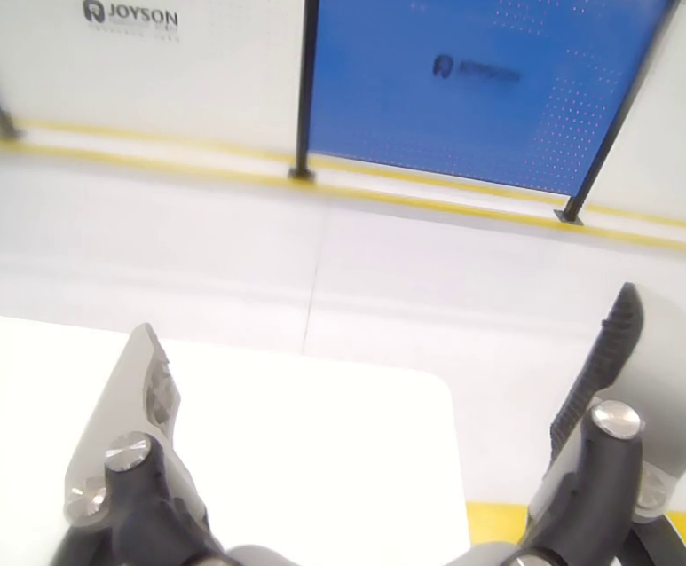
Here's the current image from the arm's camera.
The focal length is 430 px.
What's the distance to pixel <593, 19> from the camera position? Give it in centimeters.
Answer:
169.6 cm
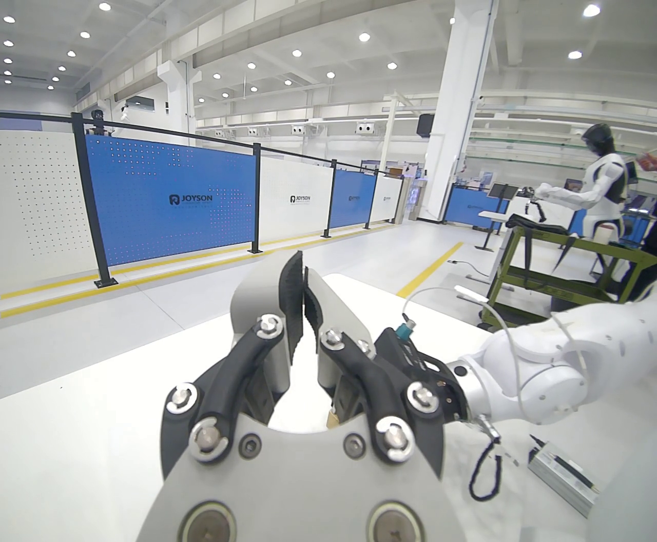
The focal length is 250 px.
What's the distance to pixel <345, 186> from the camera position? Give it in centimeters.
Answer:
385.7 cm
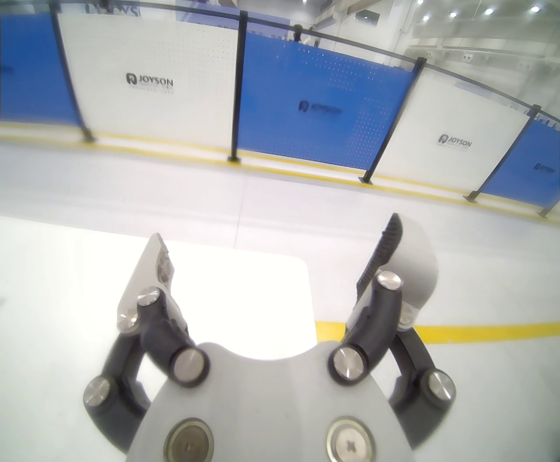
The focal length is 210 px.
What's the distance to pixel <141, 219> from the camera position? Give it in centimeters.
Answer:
136.5 cm
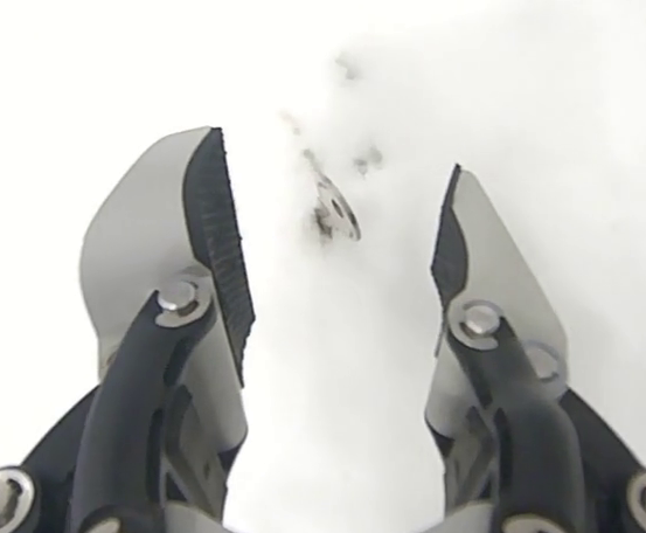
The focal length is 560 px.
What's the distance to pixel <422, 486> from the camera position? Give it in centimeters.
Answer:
17.4 cm
